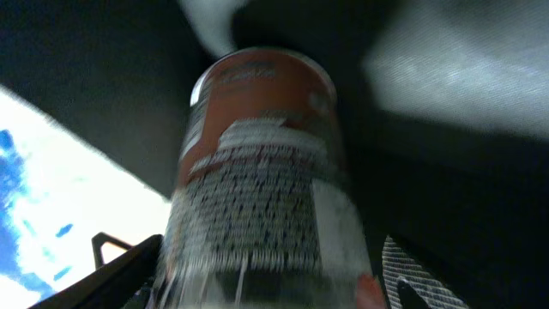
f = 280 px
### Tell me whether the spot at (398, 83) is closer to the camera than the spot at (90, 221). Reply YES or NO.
YES.

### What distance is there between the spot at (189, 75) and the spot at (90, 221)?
111.0 cm.

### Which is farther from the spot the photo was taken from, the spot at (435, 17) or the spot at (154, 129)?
The spot at (154, 129).

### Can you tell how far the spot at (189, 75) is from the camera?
14.3 cm.

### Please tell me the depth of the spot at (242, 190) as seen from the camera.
7.2 cm.

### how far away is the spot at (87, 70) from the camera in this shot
10.1 cm.

